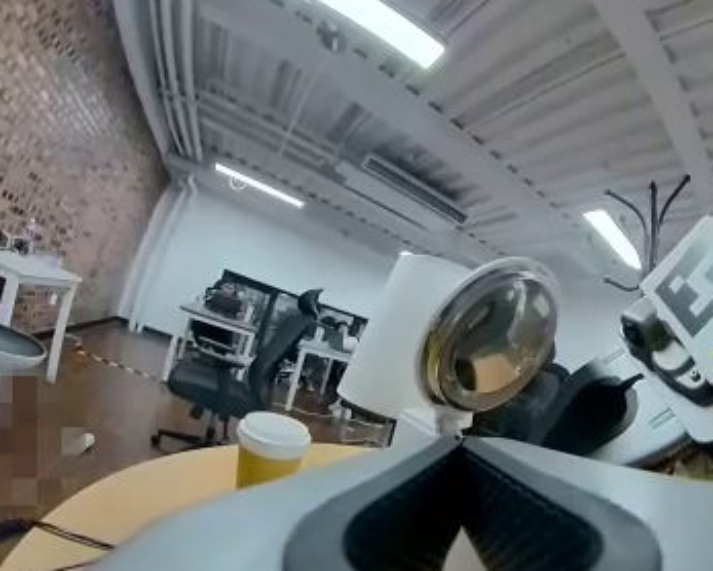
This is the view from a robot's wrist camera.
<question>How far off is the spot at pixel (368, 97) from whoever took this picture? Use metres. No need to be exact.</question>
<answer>2.2</answer>
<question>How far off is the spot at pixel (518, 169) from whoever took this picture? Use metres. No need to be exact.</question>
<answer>2.8</answer>
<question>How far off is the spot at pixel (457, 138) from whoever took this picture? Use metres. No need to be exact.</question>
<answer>2.5</answer>
